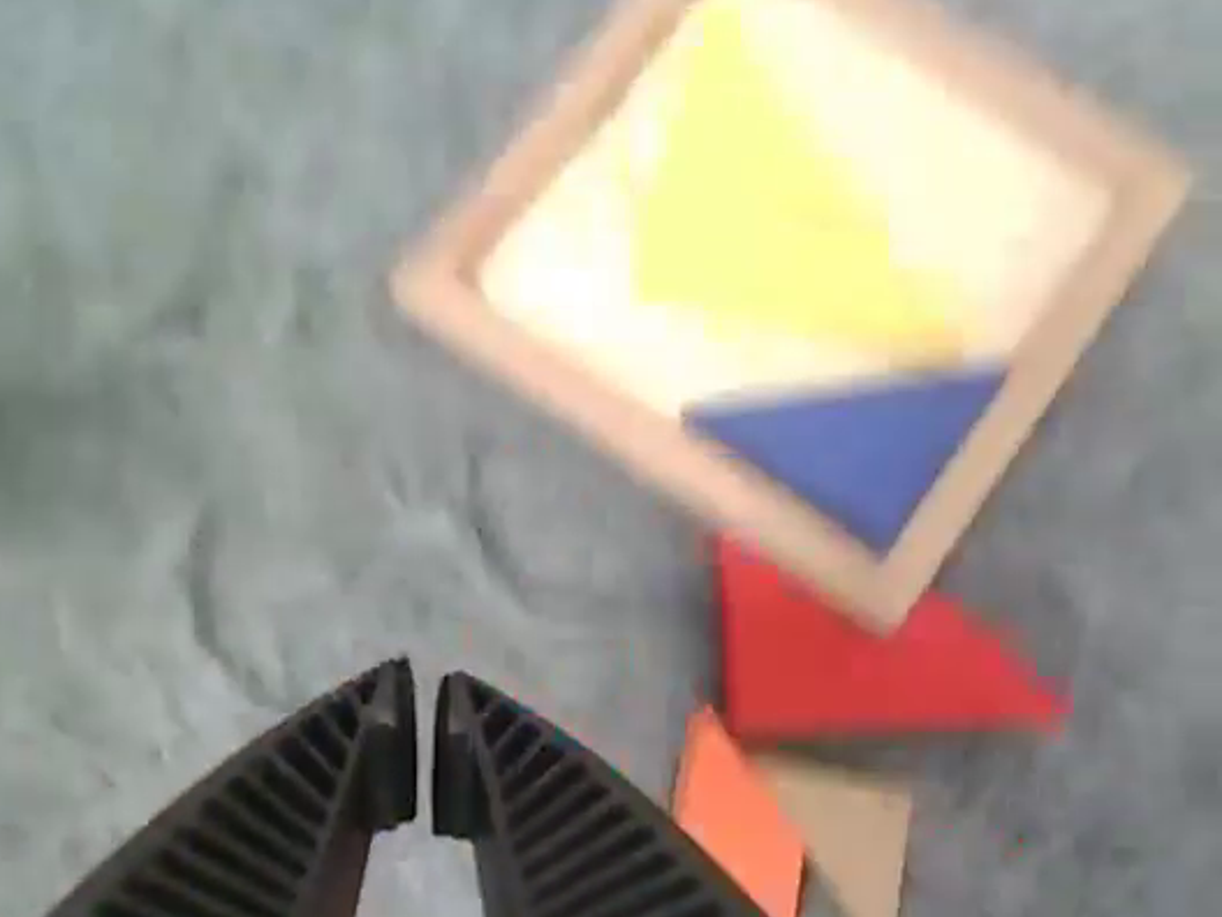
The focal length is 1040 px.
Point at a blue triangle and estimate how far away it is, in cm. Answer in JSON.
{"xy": [862, 450], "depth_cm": 22.3}
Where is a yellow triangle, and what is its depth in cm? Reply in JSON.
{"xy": [783, 202], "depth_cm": 23.1}
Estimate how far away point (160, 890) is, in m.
0.089
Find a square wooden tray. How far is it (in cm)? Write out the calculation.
Location: (505, 323)
Edges: (560, 80), (1045, 409)
Size in pixels = sqrt((1045 - 560)^2 + (409 - 80)^2) = 586 px
Real size: about 12.8 cm
Depth = focal length * real size / size in pixels = 1040 * 12.8 / 586 = 22.7 cm
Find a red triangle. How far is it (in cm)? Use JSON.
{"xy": [852, 658], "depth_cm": 21.0}
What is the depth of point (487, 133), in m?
0.233
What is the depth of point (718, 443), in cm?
22.3
